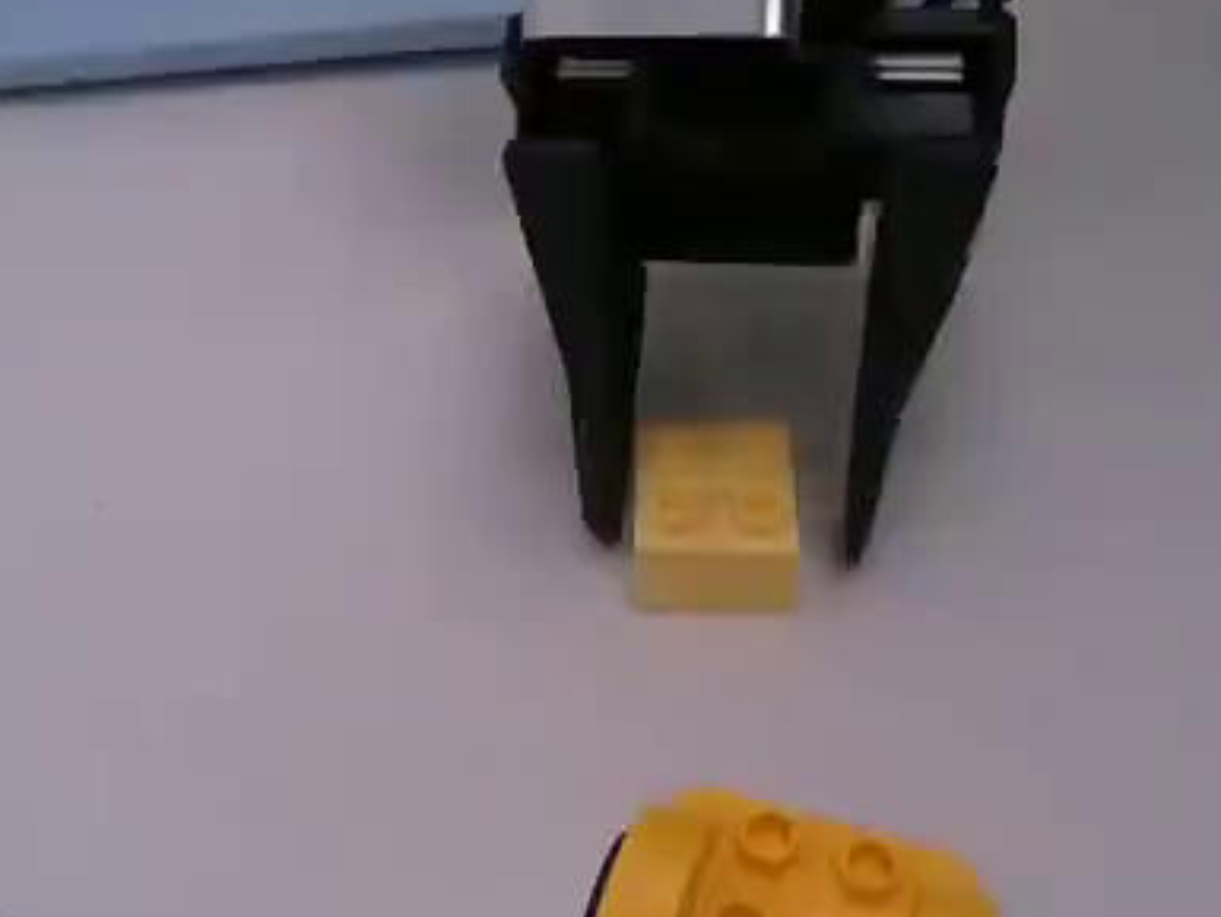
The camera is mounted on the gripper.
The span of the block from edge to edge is 3.2 cm.
